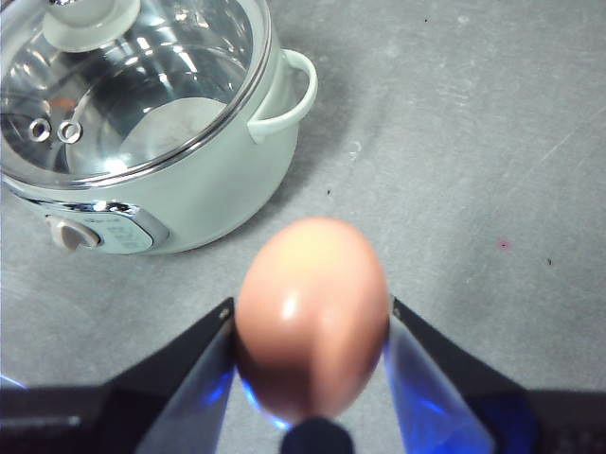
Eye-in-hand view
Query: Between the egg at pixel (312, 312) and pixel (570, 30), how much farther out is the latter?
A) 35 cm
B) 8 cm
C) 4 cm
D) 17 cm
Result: A)
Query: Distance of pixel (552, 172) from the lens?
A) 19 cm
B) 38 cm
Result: B)
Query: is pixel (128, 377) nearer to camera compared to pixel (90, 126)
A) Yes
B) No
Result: A)
